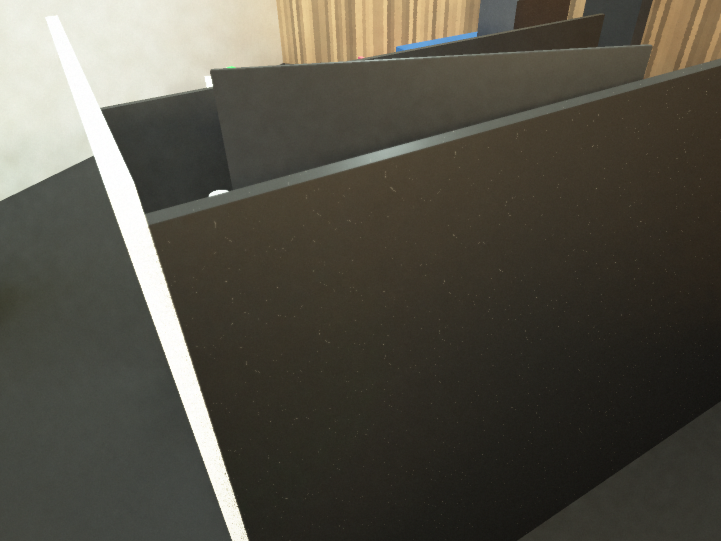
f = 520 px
Seen from the camera, pixel column 295, row 344 lies at a depth of 23 inches.
From pixel column 295, row 344 to pixel column 422, row 54 it is 57 inches.
Looking at pixel column 602, row 329 and pixel column 279, row 286, what sits nearer the lens is pixel column 279, row 286.
Looking at pixel column 222, row 81 and pixel column 422, row 54, what sits nearer the lens is pixel column 222, row 81.
The z-distance from the camera to pixel column 195, row 364 is 20 inches.
